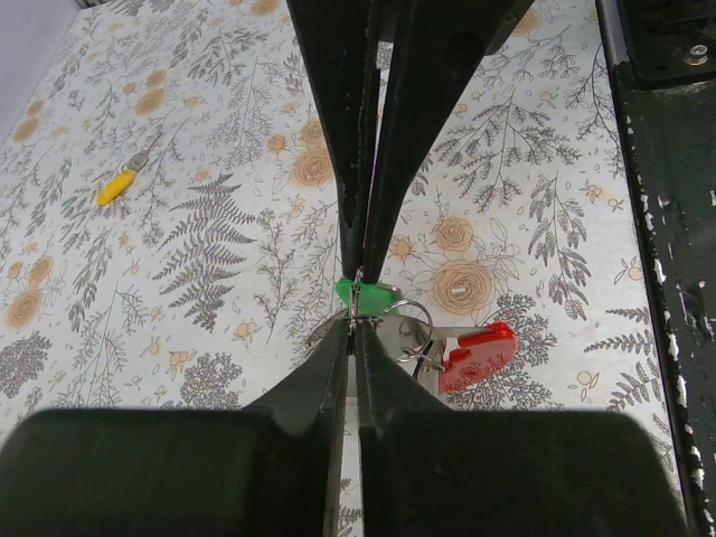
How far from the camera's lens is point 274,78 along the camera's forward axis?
44.9 centimetres

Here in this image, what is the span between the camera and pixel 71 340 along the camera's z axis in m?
0.375

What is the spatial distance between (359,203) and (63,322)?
385mm

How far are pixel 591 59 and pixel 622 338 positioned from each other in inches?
8.92

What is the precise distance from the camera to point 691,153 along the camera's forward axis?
28.0cm

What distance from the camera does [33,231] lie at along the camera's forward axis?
46.2 centimetres

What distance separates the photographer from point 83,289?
0.399 metres

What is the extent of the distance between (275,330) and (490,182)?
0.625 feet

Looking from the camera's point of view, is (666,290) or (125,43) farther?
(125,43)

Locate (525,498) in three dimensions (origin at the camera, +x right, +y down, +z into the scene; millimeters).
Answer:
(11, 16, 30)

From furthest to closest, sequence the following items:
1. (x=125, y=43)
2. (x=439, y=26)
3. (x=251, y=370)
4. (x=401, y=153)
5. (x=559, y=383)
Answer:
1. (x=125, y=43)
2. (x=251, y=370)
3. (x=559, y=383)
4. (x=401, y=153)
5. (x=439, y=26)

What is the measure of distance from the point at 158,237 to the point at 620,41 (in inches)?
16.59

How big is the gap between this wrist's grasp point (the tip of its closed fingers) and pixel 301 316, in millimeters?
173

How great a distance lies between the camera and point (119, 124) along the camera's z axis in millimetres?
500

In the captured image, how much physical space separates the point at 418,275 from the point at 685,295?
0.156 metres

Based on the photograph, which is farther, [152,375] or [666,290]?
[152,375]

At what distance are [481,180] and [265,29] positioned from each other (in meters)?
0.337

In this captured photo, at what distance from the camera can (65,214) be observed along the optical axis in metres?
0.457

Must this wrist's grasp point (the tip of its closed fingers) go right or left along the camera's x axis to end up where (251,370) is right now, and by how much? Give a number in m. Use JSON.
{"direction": "left", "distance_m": 0.074}

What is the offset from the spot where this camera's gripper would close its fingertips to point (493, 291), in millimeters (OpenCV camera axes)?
(90, -7, 132)

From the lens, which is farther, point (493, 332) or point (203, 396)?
point (203, 396)

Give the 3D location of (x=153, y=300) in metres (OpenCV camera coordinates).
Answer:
(-0.175, 0.022, 0.366)

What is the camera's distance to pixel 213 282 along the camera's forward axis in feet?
1.166

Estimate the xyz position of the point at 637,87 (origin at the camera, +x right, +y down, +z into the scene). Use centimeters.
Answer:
(20.1, -13.6, 31.3)

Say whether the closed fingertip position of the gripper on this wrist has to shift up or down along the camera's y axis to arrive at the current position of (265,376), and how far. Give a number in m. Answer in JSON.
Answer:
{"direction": "down", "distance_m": 0.053}

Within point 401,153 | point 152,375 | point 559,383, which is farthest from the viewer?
point 152,375

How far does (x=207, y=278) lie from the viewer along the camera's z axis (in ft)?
1.180
